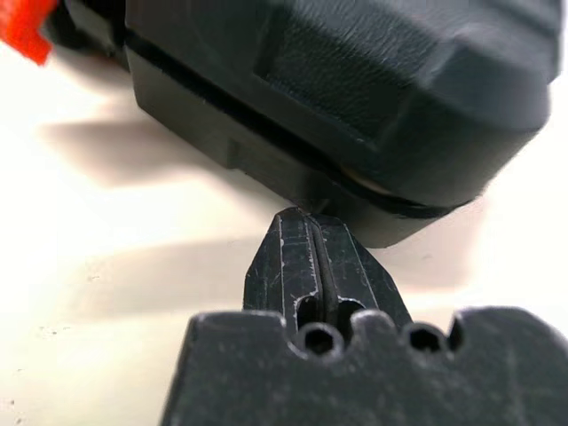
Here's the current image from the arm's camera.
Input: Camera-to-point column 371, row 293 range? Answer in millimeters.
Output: 62 mm
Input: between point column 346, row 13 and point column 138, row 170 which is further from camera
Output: Point column 138, row 170
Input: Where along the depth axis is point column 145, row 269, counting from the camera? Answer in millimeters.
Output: 96 mm
